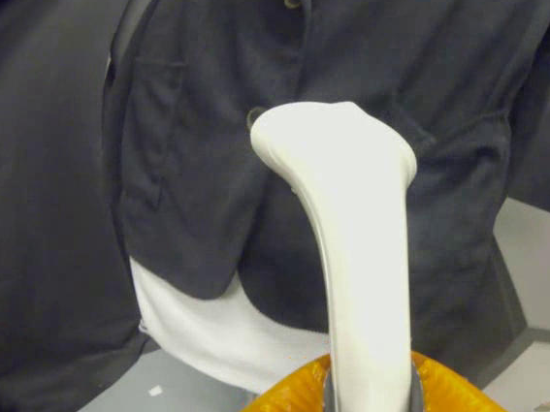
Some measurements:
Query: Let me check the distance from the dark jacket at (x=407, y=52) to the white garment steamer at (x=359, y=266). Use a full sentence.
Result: From the dark jacket at (x=407, y=52) to the white garment steamer at (x=359, y=266) it is 175 millimeters.
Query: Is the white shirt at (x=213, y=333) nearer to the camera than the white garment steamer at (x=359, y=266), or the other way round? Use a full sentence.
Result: Checking the white garment steamer at (x=359, y=266) against the white shirt at (x=213, y=333), the one with less depth is the white garment steamer.
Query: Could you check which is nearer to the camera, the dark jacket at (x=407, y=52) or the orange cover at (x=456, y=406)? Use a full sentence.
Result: For the dark jacket at (x=407, y=52) versus the orange cover at (x=456, y=406), closer to the camera is the orange cover.
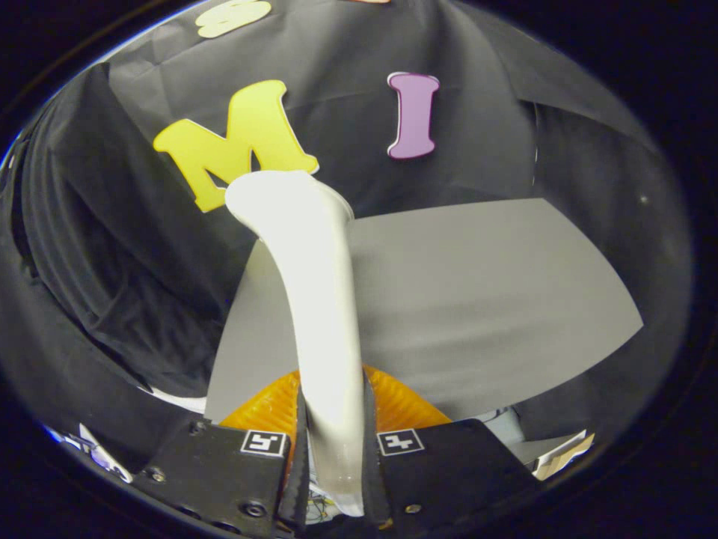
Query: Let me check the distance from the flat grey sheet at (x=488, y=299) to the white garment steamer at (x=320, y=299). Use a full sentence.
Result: From the flat grey sheet at (x=488, y=299) to the white garment steamer at (x=320, y=299) it is 176 millimeters.
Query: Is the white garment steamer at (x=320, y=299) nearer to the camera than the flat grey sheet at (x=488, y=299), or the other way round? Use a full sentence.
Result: Checking the flat grey sheet at (x=488, y=299) against the white garment steamer at (x=320, y=299), the one with less depth is the white garment steamer.
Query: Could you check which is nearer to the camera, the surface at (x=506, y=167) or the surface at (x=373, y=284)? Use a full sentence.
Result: For the surface at (x=506, y=167) versus the surface at (x=373, y=284), closer to the camera is the surface at (x=373, y=284).
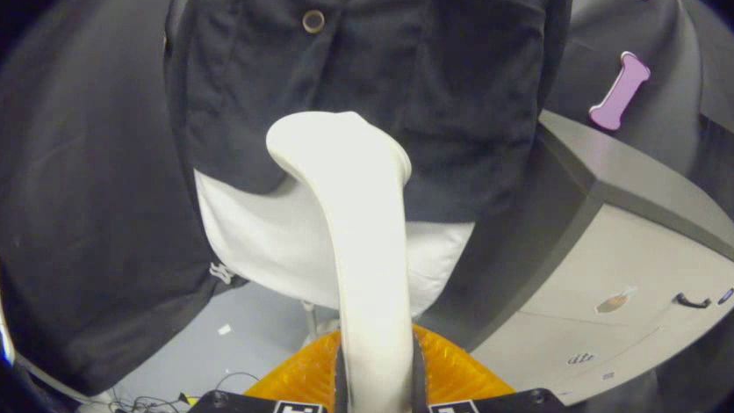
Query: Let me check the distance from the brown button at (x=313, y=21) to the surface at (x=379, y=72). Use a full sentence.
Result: From the brown button at (x=313, y=21) to the surface at (x=379, y=72) it is 78 millimeters.
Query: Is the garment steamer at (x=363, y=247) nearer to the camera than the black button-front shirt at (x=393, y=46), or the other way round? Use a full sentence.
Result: Checking the black button-front shirt at (x=393, y=46) against the garment steamer at (x=363, y=247), the one with less depth is the garment steamer.
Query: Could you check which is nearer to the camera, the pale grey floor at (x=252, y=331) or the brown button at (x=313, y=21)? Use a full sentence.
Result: For the pale grey floor at (x=252, y=331) versus the brown button at (x=313, y=21), closer to the camera is the brown button.
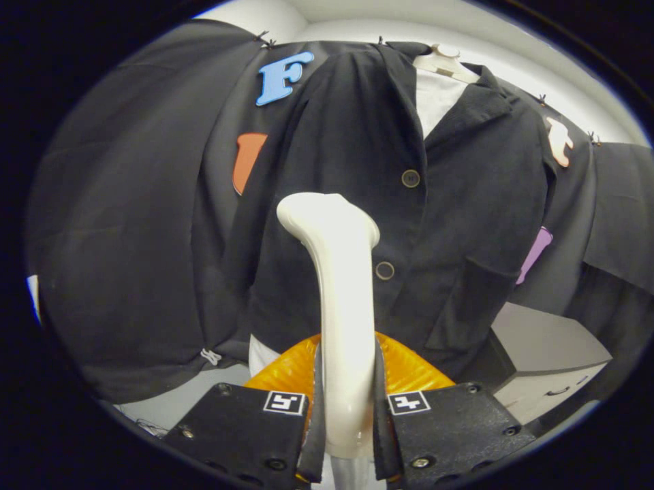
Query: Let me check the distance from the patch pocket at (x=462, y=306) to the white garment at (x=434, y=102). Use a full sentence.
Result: From the patch pocket at (x=462, y=306) to the white garment at (x=434, y=102) it is 307 millimeters.
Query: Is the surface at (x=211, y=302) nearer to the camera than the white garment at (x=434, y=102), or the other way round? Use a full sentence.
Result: Checking the white garment at (x=434, y=102) against the surface at (x=211, y=302), the one with less depth is the white garment at (x=434, y=102).
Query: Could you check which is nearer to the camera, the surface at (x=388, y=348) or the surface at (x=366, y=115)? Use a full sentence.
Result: For the surface at (x=388, y=348) versus the surface at (x=366, y=115), closer to the camera is the surface at (x=388, y=348).
